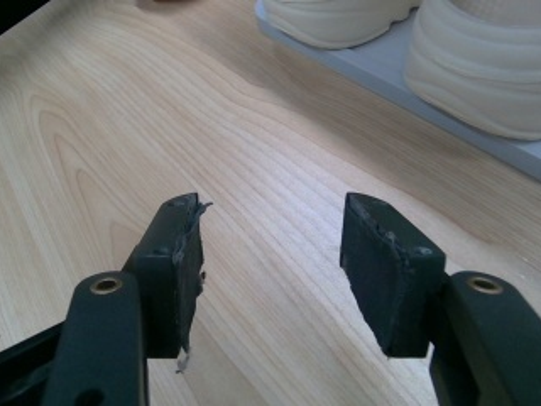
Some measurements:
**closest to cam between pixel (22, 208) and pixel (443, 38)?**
pixel (443, 38)

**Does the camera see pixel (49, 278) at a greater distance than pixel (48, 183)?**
nope

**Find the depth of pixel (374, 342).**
15.4 cm

